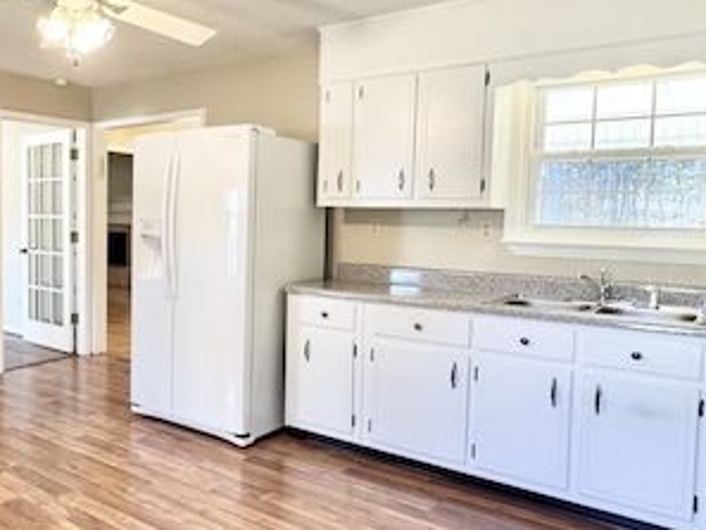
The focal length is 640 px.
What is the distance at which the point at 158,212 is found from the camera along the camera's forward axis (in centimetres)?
368

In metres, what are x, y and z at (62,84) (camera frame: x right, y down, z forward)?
(-2.43, -1.52, 4.91)

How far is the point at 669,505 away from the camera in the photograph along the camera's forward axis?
2880mm

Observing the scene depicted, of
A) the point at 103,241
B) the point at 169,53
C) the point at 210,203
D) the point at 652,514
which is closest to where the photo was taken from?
the point at 652,514

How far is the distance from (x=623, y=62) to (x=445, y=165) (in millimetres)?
888

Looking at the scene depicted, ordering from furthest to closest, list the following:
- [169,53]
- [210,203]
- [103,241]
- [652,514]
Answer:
[103,241]
[169,53]
[210,203]
[652,514]

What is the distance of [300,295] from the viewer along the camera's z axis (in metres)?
3.65

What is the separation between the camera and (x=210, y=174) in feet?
11.4

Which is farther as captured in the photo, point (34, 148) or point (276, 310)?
point (34, 148)

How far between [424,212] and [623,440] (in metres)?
1.55

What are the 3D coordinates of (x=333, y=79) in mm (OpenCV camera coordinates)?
(-142, -1091, 3778)

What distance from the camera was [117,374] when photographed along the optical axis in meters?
4.81

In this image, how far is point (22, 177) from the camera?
219 inches

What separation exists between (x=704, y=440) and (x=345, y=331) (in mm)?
1571

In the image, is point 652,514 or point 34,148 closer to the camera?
point 652,514

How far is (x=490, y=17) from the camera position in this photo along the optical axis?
339 centimetres

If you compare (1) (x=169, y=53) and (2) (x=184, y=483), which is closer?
(2) (x=184, y=483)

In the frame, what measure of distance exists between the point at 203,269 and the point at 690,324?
7.49ft

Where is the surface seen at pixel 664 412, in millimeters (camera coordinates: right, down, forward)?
(1190, 585, 2871)

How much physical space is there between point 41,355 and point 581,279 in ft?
14.0

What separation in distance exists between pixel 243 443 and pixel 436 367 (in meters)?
1.14

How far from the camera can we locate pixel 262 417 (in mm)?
3637

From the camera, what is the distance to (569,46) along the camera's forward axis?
10.7ft
